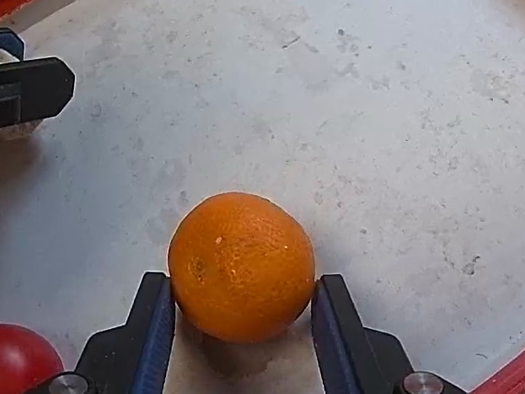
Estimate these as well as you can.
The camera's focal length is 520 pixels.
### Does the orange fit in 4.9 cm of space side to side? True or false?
true

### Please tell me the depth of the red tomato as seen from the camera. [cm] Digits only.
10.8

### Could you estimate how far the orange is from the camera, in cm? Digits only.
10.7

